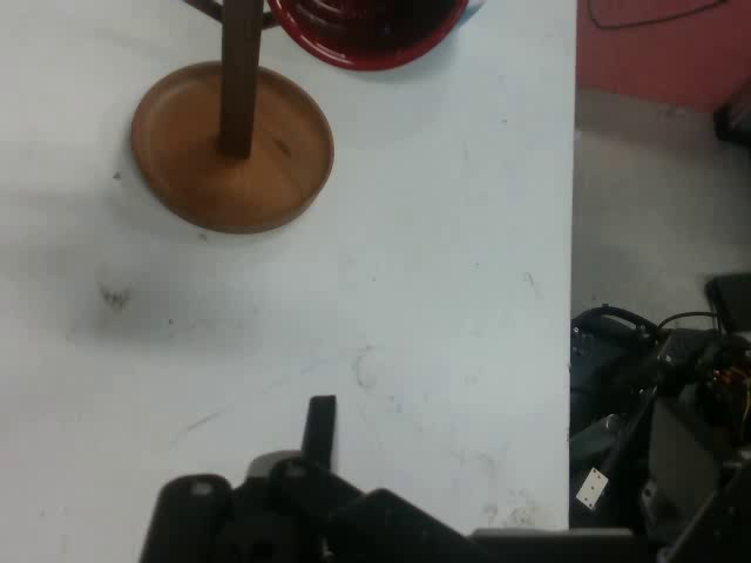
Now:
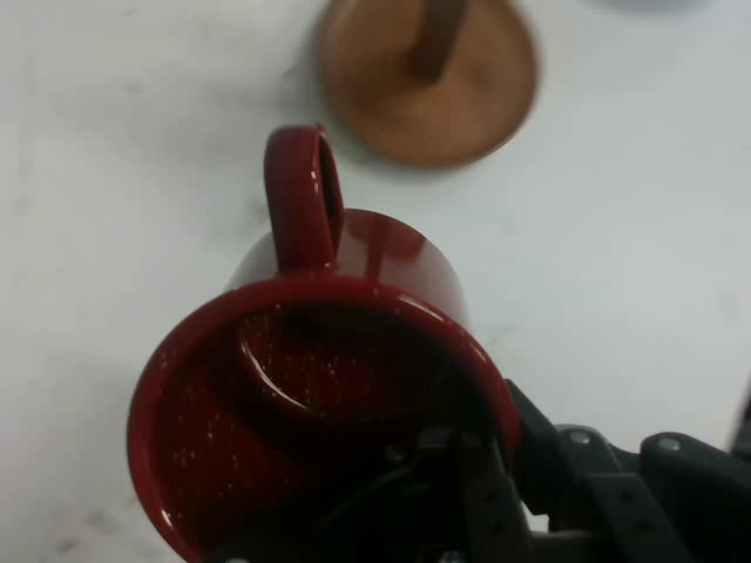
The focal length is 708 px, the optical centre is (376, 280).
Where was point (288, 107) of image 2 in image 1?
[119, 201]
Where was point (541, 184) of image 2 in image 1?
[357, 224]
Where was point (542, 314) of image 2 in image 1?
[387, 327]
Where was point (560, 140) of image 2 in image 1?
[362, 188]
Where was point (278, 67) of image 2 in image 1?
[102, 172]
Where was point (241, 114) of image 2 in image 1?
[74, 216]
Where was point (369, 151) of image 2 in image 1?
[202, 225]
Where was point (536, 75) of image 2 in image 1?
[329, 141]
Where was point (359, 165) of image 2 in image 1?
[199, 238]
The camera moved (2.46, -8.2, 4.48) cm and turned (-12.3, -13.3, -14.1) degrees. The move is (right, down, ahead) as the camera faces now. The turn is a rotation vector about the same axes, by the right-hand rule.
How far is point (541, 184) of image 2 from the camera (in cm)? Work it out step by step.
In image 1: (357, 224)
Lens distortion: small
Without the rotation = (357, 224) rotated by (12.3, 13.3, 14.1) degrees = (560, 81)
Shift in y = 81 − 184 = -103 px
Pixels from centre = 81 − 280 = -199 px
Depth = (focal length × move down − pixels from centre × move ahead) ÷ shift = (708 × (-8.2) − (-199) × 4.48) ÷ (-103) = (-5805.6 − (-891.52)) ÷ (-103) = -4914.08 ÷ (-103) = 47.7 cm
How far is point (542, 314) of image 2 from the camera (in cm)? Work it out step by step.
In image 1: (387, 327)
Lens distortion: small
Without the rotation = (387, 327) rotated by (12.3, 13.3, 14.1) degrees = (562, 196)
Shift in y = 196 − 314 = -118 px
Pixels from centre = 196 − 280 = -84 px
Depth = (focal length × move down − pixels from centre × move ahead) ÷ shift = (708 × (-8.2) − (-84) × 4.48) ÷ (-118) = (-5805.6 − (-376.32)) ÷ (-118) = -5429.28 ÷ (-118) = 46.0 cm
